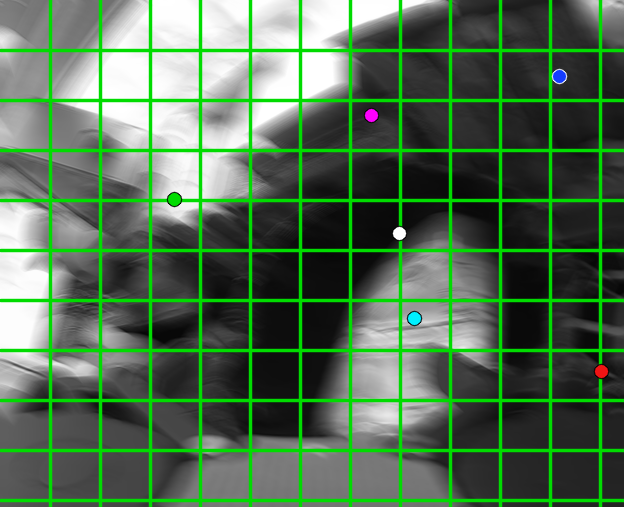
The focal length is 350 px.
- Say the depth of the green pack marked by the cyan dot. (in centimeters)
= 24.5
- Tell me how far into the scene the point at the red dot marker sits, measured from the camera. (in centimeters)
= 28.1
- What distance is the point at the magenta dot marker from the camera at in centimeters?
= 31.0
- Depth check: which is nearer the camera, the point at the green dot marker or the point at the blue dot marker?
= point at the blue dot marker
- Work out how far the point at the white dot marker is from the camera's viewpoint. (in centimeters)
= 31.2
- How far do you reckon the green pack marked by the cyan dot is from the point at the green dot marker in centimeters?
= 32.5
